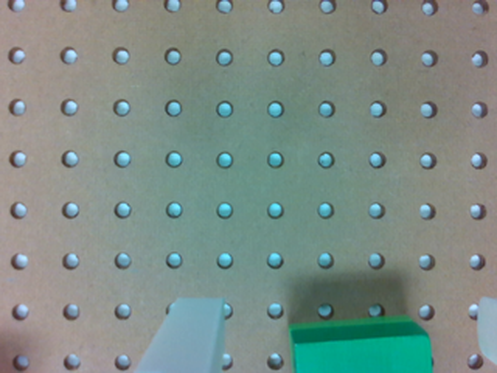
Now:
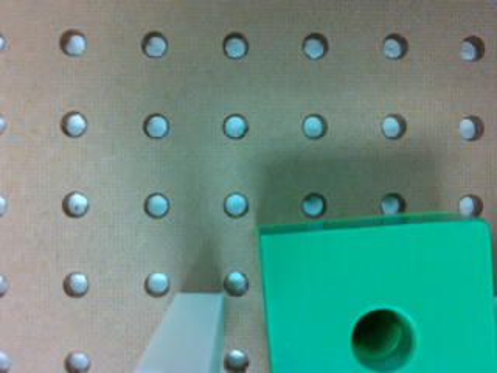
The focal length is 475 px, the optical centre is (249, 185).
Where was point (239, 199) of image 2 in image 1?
[277, 306]
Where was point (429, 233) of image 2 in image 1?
[393, 345]
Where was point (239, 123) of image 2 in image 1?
[277, 257]
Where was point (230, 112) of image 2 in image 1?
[272, 251]
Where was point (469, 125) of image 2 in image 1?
[426, 258]
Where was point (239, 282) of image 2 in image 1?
[277, 359]
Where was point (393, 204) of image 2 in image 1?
[377, 309]
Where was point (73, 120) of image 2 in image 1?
[173, 257]
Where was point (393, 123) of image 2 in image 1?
[376, 257]
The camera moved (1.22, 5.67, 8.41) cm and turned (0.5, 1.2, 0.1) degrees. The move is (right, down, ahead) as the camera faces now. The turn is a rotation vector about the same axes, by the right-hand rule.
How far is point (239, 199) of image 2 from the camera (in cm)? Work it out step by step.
Same point in image 1: (277, 306)
Lens distortion: small
Without the rotation = (277, 306) rotated by (-0.5, -1.2, -0.1) degrees = (267, 310)
Disparity in y = 310 - 199 = 111 px
Pixels from centre = 310 - 185 = 125 px
Depth = (focal length * move down - pixels from centre * move ahead) / disparity = (475 * 5.67 - 125 * 8.41) / 111 = (2693.25 - 1051.25) / 111 = 1642 / 111 = 14.8 cm
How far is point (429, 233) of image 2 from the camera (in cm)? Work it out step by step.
Same point in image 1: (393, 345)
Lens distortion: small
Without the rotation = (393, 345) rotated by (-0.5, -1.2, -0.1) degrees = (383, 348)
Disparity in y = 348 - 233 = 115 px
Pixels from centre = 348 - 185 = 163 px
Depth = (focal length * move down - pixels from centre * move ahead) / disparity = (475 * 5.67 - 163 * 8.41) / 115 = (2693.25 - 1370.83) / 115 = 1322.42 / 115 = 11.5 cm
